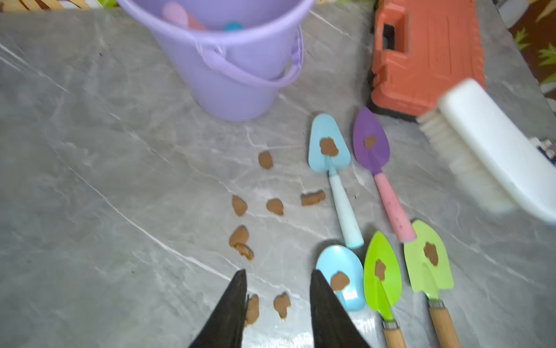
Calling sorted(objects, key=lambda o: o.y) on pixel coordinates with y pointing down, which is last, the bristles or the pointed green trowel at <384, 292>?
The pointed green trowel.
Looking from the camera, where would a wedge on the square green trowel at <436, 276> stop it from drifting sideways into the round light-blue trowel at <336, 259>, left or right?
Left.
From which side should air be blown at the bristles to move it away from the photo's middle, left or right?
Left.
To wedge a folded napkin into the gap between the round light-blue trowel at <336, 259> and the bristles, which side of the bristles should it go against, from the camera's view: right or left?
Left.
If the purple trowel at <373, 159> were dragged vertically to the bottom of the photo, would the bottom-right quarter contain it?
Yes.
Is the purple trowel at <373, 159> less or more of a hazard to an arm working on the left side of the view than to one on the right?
Less.
